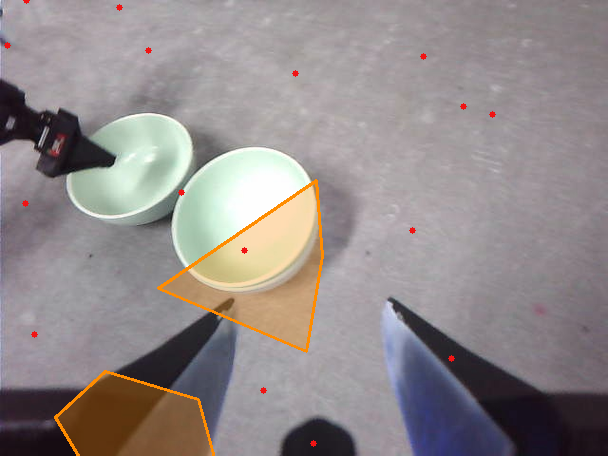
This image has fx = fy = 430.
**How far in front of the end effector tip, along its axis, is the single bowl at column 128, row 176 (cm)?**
37.6 cm

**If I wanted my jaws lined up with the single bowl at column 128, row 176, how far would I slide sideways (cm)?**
left: 21.3 cm

